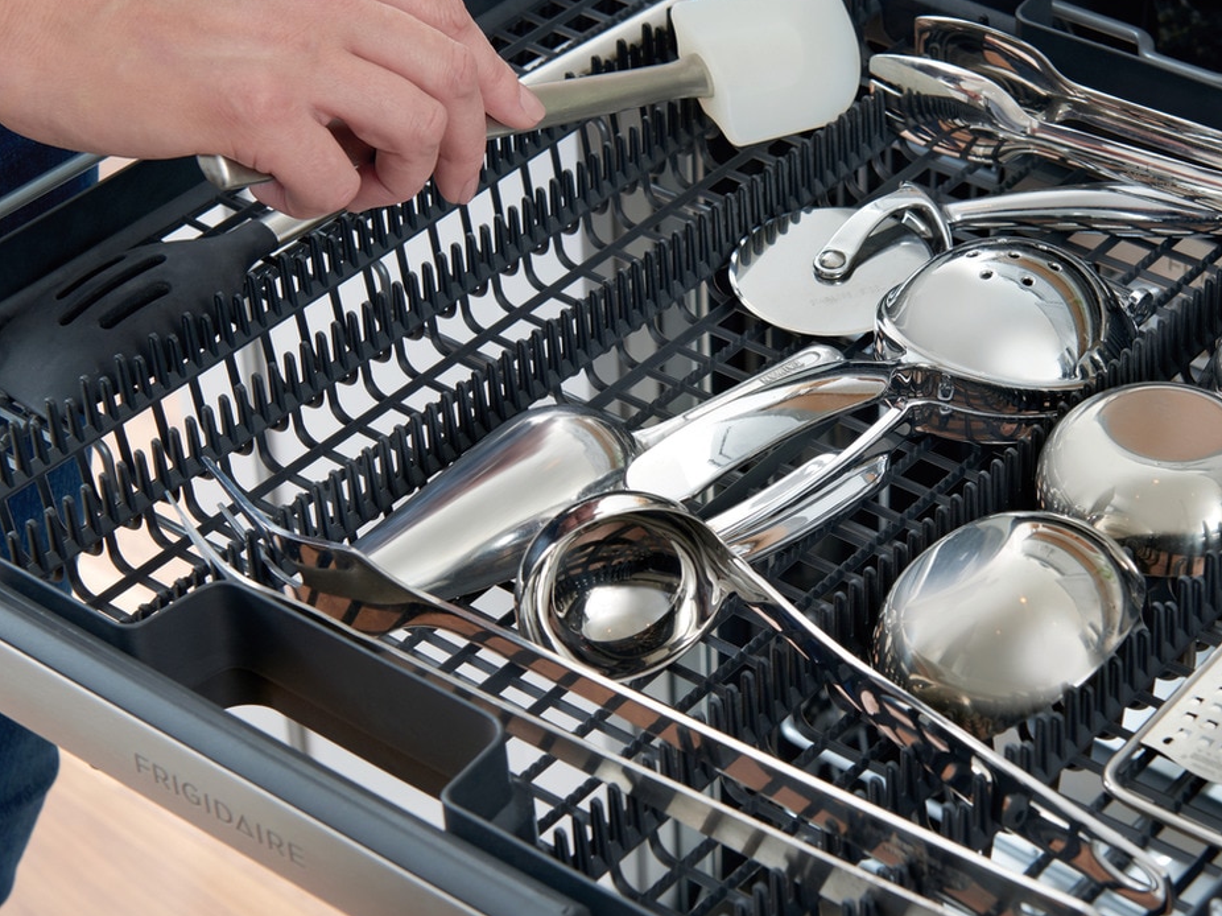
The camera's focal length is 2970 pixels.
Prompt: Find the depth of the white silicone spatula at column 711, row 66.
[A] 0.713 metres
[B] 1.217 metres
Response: [B]

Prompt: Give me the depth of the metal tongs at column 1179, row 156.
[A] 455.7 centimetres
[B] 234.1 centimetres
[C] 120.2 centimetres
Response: [C]

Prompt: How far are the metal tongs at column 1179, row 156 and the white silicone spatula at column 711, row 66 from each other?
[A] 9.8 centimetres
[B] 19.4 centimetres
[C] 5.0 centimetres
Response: [B]

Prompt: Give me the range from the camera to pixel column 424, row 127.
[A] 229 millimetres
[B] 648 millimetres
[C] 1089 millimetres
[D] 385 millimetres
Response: [C]

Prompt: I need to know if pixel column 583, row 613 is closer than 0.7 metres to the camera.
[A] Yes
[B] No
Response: [B]

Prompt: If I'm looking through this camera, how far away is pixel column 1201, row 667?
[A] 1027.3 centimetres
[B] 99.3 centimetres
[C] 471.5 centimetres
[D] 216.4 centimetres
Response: [B]

